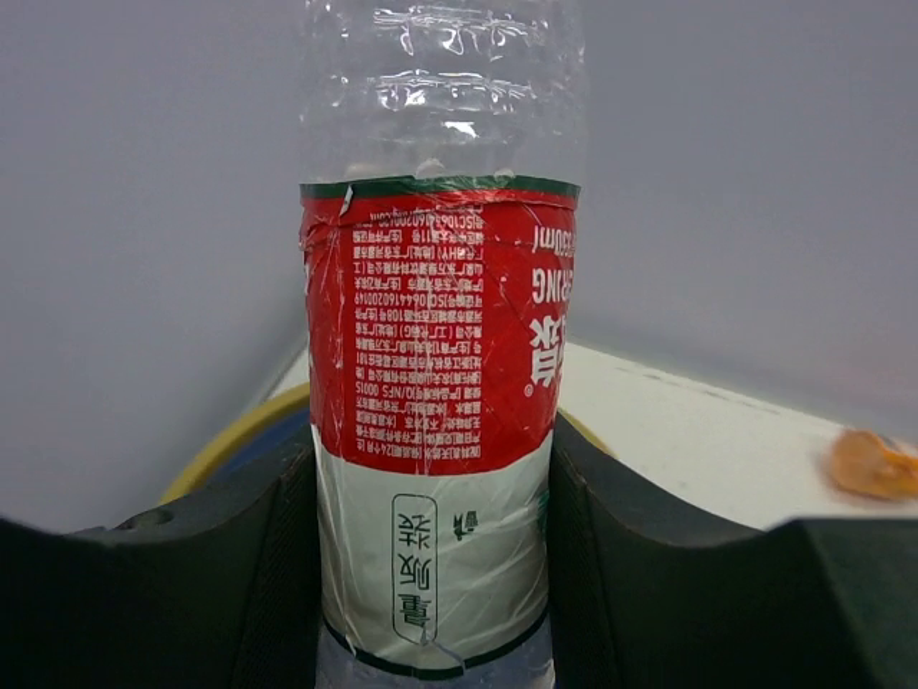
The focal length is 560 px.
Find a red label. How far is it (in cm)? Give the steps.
Pixel: (438, 283)
Opposite edges: (439, 179), (442, 473)
Size in the image = √((442 - 439)² + (473 - 179)²) = 294 px
Physical size ≈ 4.9 cm
Depth = focal length · physical size / size in the image = 560 · 4.9 / 294 = 9.3 cm
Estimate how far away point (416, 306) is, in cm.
9.2
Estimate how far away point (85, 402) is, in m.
0.442
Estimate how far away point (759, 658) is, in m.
0.043
